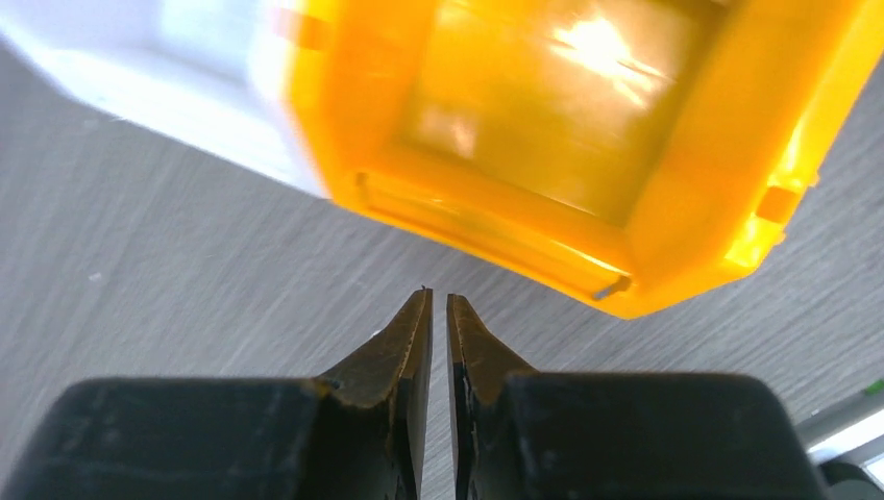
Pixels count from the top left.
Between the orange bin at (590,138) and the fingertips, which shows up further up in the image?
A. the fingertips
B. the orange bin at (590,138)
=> B.
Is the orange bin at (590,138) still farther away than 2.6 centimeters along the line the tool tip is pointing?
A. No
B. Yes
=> B.
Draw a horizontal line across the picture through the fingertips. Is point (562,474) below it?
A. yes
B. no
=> A.
